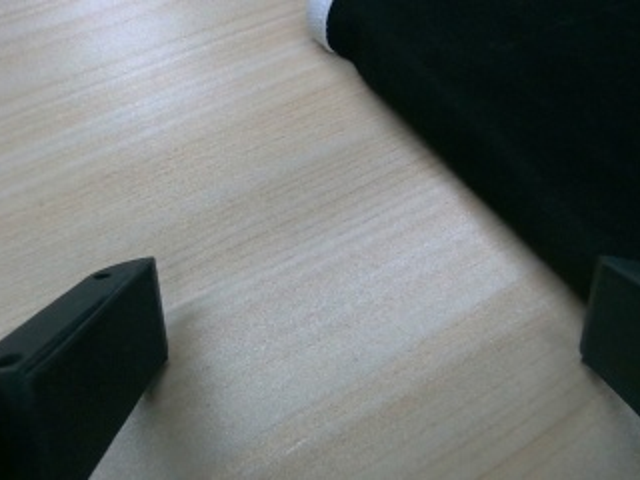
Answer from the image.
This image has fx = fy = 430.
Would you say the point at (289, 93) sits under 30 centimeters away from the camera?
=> yes
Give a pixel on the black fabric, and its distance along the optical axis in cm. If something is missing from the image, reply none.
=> (575, 129), 11 centimeters
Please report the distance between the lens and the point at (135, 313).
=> 8 centimeters
